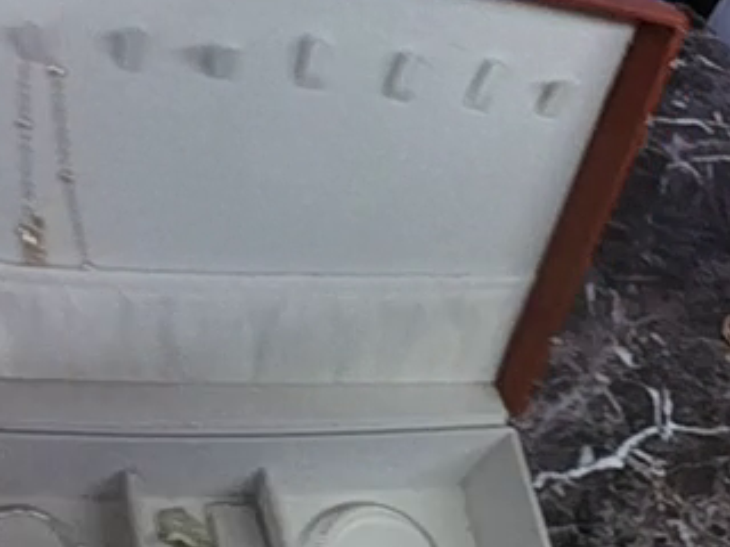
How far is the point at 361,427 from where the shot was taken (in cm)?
28.8

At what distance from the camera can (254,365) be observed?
10.96 inches

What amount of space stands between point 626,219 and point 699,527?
0.704ft

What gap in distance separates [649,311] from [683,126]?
0.218m

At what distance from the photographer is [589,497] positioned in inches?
14.23

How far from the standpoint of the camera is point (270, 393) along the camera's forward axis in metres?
0.285

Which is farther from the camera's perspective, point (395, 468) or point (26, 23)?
point (395, 468)

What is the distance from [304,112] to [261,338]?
8.6 centimetres

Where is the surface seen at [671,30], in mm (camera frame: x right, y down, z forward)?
(91, -73, 214)

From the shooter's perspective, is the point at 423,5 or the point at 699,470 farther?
the point at 699,470

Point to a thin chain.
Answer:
[26, 160]

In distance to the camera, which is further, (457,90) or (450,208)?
(450,208)

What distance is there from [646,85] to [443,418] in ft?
0.481

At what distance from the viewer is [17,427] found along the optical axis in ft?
0.825

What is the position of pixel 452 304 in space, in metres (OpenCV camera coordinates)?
(0.032, 0.011, 0.283)

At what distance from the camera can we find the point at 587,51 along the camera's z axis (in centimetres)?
22.7

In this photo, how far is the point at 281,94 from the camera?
8.56 inches

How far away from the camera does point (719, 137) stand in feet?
1.952
